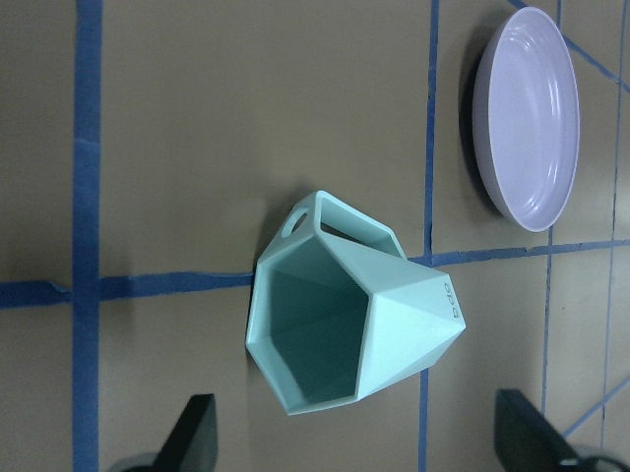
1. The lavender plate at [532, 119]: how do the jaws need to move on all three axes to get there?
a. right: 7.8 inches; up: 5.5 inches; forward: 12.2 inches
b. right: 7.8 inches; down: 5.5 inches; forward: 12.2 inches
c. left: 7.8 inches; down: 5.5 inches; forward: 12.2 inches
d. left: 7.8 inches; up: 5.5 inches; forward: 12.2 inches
a
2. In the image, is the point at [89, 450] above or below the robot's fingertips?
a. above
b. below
b
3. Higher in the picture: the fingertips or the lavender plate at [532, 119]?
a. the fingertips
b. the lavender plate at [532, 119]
b
